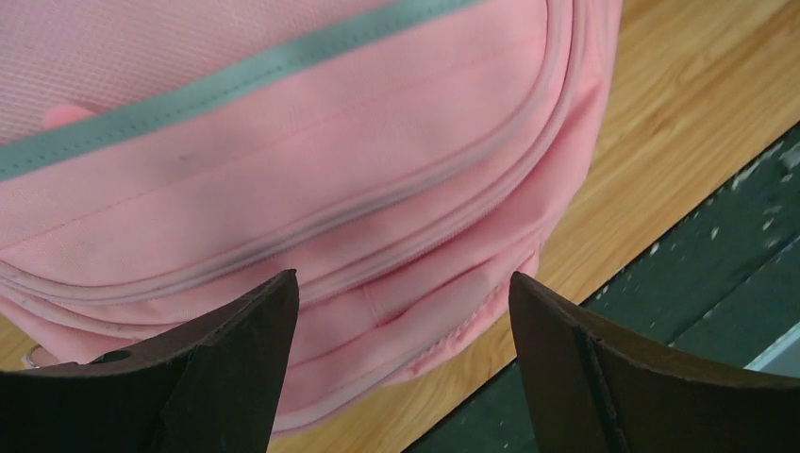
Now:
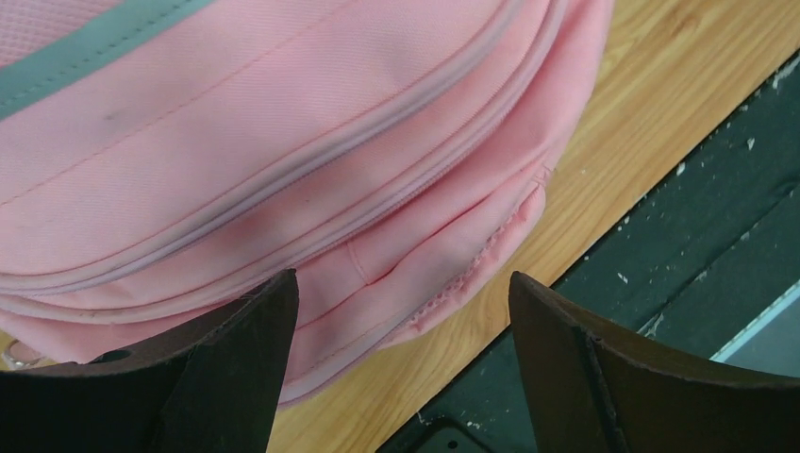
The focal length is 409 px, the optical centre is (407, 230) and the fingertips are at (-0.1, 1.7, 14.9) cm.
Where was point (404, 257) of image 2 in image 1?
[413, 304]
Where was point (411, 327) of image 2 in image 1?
[409, 370]
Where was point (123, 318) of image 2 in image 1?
[145, 334]
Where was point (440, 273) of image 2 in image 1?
[442, 321]
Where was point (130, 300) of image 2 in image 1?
[156, 319]
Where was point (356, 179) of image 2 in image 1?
[375, 235]
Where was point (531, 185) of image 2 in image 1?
[529, 252]
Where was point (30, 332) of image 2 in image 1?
[54, 339]
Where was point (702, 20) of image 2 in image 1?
[677, 125]
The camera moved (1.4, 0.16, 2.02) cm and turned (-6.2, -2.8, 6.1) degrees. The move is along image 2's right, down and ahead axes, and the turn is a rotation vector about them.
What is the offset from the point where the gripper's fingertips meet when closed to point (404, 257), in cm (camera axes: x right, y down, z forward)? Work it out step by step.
Same point in image 1: (413, 304)
Lens distortion: small
Without the rotation = (413, 304) rotated by (6.2, 2.8, -6.1) degrees = (438, 257)
Disparity in x = 438 - 404 = 34 px
Pixels from centre = 438 - 407 = 31 px
Depth = (focal length * move right - pixels from centre * move ahead) / disparity = (409 * 1.4 - 31 * 2.02) / 34 = (572.6 - 62.62) / 34 = 509.98 / 34 = 15.0 cm
Right of the camera = (x - centre x) * depth / focal length = (404 - 407) * 15.0 / 409 = -0.1 cm
Down from the camera = (y - centre y) * depth / focal length = (257 - 230) * 15.0 / 409 = 1.0 cm
From the fingertips = (right, down, depth) - fingertips = (-0.1, 1.0, 15.0) - (-0.1, 1.7, 14.9) = (0.0, -0.7, 0.1) cm
Between the fingers? maybe
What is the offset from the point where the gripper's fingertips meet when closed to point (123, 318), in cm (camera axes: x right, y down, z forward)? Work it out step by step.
Same point in image 1: (145, 334)
Lens distortion: small
Without the rotation = (145, 334) rotated by (6.2, 2.8, -6.1) degrees = (188, 310)
Disparity in x = 188 - 123 = 65 px
Pixels from centre = 188 - 407 = -219 px
Depth = (focal length * move right - pixels from centre * move ahead) / disparity = (409 * 1.4 - (-219) * 2.02) / 65 = (572.6 - (-442.38)) / 65 = 1014.98 / 65 = 15.6 cm
Right of the camera: about -11.0 cm
Down from the camera: about 3.4 cm
From the fingertips = (right, down, depth) - fingertips = (-11.0, 3.4, 15.6) - (-0.1, 1.7, 14.9) = (-10.9, 1.7, 0.7) cm
Between the fingers? no
